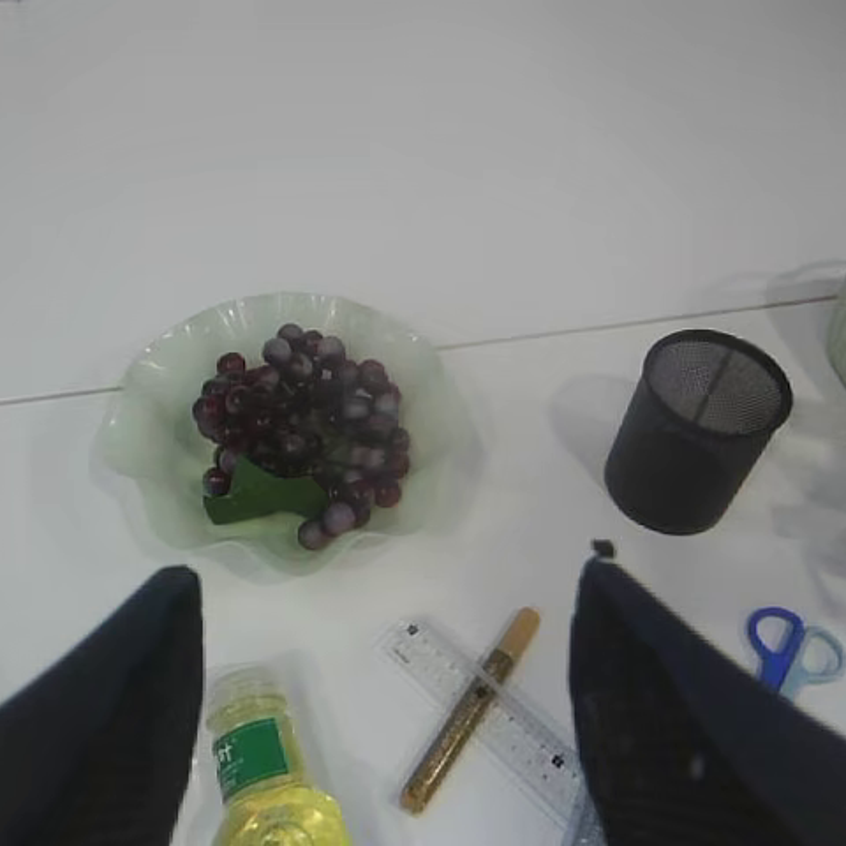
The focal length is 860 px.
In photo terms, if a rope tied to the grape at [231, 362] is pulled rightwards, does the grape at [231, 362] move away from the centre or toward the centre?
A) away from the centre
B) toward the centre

B

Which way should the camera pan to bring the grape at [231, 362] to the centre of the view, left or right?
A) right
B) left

B

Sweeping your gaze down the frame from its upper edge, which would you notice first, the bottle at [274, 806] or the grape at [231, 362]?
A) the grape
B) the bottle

A

